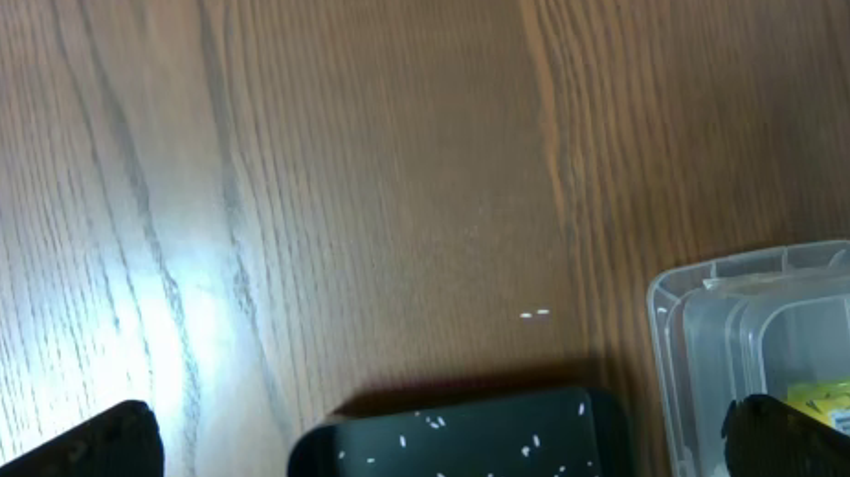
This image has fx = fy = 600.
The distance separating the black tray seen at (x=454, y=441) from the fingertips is 285 millimetres.
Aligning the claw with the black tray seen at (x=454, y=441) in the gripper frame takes 10 millimetres right and 208 millimetres down.
